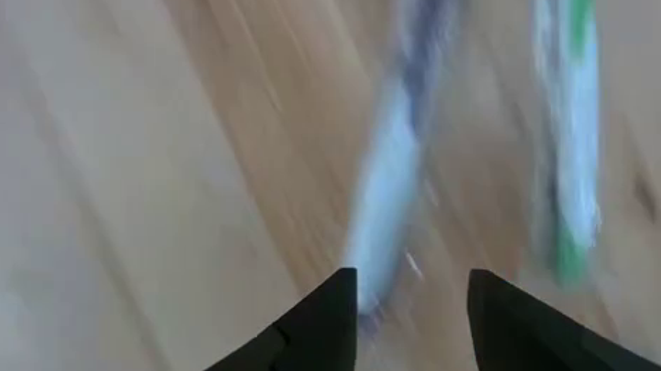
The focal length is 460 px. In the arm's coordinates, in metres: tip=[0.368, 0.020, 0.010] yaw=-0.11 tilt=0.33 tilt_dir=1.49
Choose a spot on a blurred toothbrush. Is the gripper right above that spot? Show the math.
Blurred toothbrush: at (391, 195)
Spot straight below the gripper: (408, 271)
Gap right in the picture ≈ -0.004 m
Gap up in the picture ≈ 0.022 m
Picture right, in the arm's axes = (cos(yaw), sin(yaw)) = (cos(-0.11), sin(-0.11)) = (0.994, -0.110)
Picture up, in the arm's axes = (-sin(yaw), cos(yaw)) = (0.110, 0.994)
Move = gap right × picture right + gap up × picture up = -0.004 × (0.994, -0.110) + 0.022 × (0.110, 0.994) = (-0.002, 0.022) m
Target = tip + move = (0.368, 0.020) + (-0.002, 0.022) = (0.366, 0.042) m
Distance to move = √((-0.002)² + 0.022²) = 0.022 m
Lined up (within 0.02 m)? 0.022 ≥ 0.02, so no
